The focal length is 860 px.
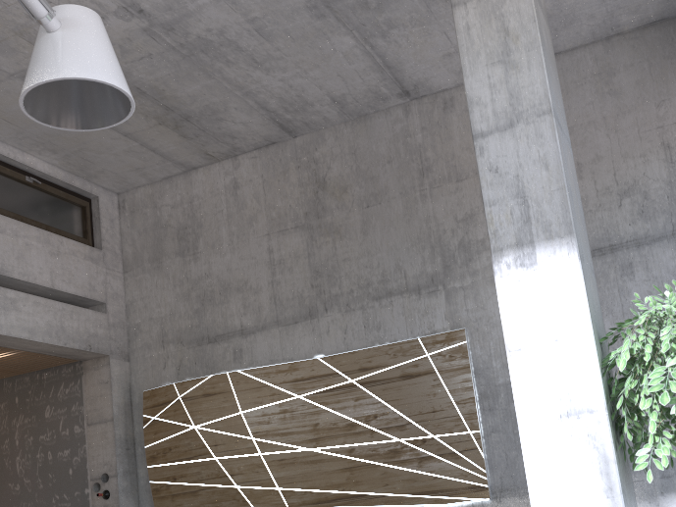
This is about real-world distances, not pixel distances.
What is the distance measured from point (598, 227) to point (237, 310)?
3.59 m

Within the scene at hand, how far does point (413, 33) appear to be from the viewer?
7325 mm

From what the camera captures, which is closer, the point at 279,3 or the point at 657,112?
the point at 279,3

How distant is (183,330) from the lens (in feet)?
29.3

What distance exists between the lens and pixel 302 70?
7664mm

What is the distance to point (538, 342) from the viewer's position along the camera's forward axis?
3.96 metres

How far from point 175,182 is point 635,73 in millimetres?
4735

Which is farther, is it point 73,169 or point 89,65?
point 73,169

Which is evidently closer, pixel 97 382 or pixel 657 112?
pixel 657 112

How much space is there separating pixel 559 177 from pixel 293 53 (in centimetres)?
381

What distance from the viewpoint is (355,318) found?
8.14 m

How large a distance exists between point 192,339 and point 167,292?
2.04ft

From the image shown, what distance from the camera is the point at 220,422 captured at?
320 inches

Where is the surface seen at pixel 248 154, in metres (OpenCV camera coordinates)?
(-0.92, -1.01, 9.08)

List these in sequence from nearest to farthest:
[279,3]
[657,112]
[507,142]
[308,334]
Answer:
1. [507,142]
2. [279,3]
3. [657,112]
4. [308,334]

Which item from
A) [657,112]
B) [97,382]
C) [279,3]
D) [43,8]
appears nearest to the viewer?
[43,8]

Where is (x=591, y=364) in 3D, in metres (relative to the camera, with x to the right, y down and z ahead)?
(1.14, 0.50, 3.83)

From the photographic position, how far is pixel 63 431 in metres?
8.88

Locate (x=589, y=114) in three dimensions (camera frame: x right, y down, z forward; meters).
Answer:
(2.19, -1.20, 7.66)

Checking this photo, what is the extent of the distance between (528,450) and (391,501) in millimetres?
3890

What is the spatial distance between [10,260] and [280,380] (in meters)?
2.70

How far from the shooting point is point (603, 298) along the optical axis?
23.7ft

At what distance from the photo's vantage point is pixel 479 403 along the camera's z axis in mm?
7439
